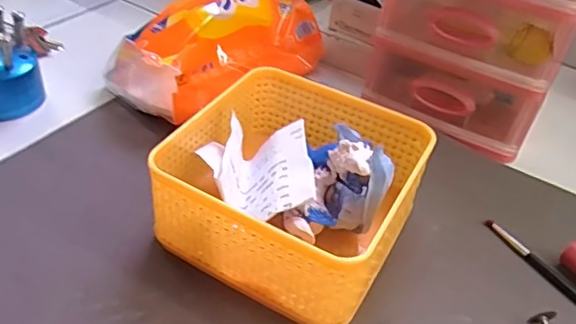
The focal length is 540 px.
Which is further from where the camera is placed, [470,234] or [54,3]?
[54,3]

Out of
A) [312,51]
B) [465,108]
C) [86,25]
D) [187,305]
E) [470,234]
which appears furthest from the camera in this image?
[86,25]

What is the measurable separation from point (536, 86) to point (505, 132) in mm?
50

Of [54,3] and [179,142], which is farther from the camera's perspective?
[54,3]

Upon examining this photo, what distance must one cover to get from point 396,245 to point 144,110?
0.214 metres

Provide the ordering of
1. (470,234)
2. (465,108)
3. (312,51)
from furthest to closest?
1. (312,51)
2. (465,108)
3. (470,234)

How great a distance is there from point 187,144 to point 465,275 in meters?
0.185

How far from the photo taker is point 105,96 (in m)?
0.439

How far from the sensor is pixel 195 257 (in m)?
0.310

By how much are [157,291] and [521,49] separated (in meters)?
0.285

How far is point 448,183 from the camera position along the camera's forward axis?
1.282 ft

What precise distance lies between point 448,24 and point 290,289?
0.735 ft

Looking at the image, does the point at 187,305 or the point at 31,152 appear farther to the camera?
the point at 31,152

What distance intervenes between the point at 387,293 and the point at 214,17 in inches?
9.36

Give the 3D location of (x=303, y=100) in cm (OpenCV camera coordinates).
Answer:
(1.1, -4.2, 37.6)

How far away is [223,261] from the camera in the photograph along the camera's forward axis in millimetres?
298

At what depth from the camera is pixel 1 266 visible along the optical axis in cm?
31.1

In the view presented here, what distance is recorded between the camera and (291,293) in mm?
285

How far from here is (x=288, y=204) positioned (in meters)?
0.304

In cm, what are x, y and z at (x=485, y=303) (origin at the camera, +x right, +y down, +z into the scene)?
(11.3, 8.1, 32.1)

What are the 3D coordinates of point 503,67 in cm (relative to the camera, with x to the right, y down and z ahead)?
(15.2, -6.7, 39.5)

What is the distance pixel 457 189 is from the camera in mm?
388

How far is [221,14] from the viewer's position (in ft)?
1.370
